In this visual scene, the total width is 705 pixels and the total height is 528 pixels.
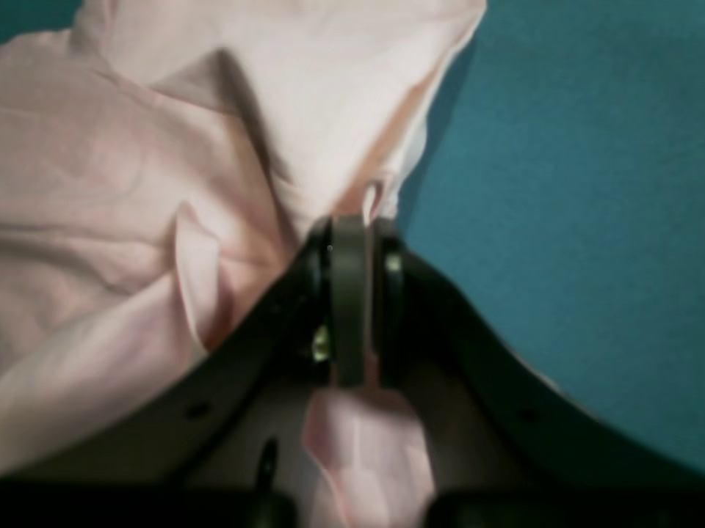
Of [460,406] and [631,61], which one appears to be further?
[631,61]

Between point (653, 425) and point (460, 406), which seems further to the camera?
point (653, 425)

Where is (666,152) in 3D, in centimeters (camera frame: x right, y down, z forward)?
(11.8, -4.2, 14.7)

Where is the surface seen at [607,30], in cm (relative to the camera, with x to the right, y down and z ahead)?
(10.2, -9.3, 15.7)

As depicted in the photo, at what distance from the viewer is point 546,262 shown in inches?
5.82

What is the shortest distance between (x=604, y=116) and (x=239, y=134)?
0.139 meters

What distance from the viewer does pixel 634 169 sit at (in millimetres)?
148

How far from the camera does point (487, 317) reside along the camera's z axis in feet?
0.486

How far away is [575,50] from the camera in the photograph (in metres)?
0.158

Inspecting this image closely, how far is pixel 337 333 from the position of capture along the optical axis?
0.094 m

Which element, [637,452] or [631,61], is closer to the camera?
[637,452]

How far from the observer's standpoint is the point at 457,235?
15.5 cm

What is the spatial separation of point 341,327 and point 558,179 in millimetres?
111

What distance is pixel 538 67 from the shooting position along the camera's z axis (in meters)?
0.160

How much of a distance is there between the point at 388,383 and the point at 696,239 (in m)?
0.128

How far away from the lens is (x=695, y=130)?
0.146 m

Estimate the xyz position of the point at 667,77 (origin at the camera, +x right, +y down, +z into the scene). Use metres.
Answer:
(0.121, -0.072, 0.151)

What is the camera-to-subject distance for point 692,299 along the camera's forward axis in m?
0.138

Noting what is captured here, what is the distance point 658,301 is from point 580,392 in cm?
4.3

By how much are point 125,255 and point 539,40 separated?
182 millimetres
